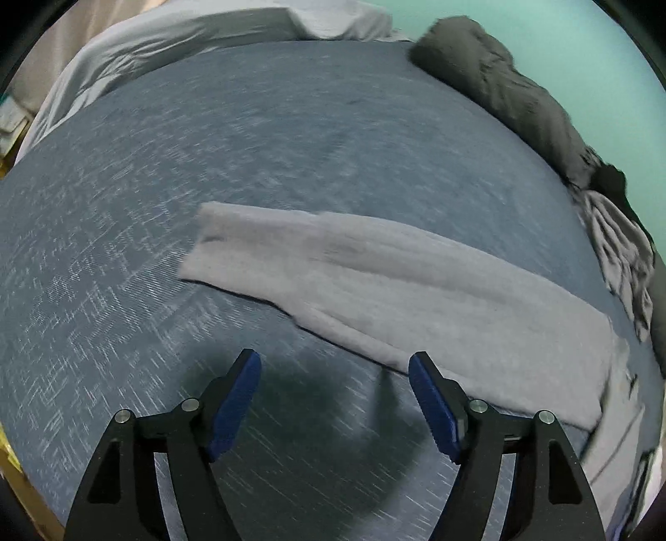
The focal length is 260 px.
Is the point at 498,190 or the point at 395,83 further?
the point at 395,83

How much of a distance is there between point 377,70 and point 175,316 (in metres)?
0.646

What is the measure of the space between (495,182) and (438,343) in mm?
341

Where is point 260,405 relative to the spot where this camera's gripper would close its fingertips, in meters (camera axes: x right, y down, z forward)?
(-0.046, 0.043, 0.013)

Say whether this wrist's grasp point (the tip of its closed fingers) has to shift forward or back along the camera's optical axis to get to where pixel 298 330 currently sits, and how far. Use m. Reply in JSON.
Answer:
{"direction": "forward", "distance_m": 0.040}

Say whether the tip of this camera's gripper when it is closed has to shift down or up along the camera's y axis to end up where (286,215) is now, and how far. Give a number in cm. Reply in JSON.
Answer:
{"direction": "up", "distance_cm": 8.3}

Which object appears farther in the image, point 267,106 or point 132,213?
point 267,106

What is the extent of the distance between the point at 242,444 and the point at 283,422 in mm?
31

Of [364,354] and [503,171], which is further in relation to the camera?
[503,171]

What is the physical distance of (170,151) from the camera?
20.0 centimetres

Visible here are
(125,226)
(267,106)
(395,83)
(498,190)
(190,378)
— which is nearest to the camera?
(190,378)

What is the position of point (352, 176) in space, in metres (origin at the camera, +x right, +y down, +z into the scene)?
(0.020, -0.108, 0.248)

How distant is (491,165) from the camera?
379 mm

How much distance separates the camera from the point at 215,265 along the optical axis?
168 millimetres

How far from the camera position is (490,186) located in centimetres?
33.9

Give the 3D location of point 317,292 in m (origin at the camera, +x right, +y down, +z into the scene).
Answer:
(-0.011, 0.008, 0.179)

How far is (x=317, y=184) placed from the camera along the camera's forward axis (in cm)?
22.9

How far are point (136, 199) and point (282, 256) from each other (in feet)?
0.498

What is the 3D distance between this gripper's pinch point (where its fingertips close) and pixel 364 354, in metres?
0.051

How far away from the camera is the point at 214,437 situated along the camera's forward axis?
0.062 meters

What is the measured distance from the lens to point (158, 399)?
12.4cm

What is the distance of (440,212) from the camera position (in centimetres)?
26.6

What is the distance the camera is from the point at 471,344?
0.190m

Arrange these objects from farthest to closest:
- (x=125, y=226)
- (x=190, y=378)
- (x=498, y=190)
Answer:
(x=498, y=190) → (x=125, y=226) → (x=190, y=378)

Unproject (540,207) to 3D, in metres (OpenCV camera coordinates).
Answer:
(0.422, -0.153, 0.380)

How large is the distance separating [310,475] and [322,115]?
1.254 ft

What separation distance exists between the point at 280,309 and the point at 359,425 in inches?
3.81
